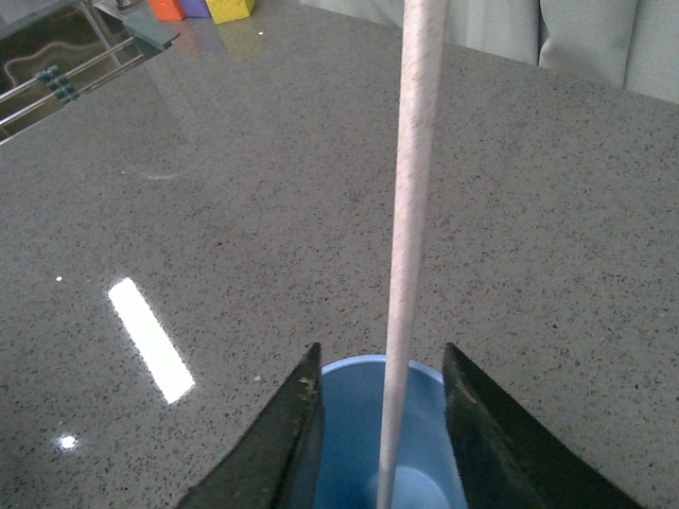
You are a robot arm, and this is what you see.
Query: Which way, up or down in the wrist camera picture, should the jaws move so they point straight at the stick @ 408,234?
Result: up
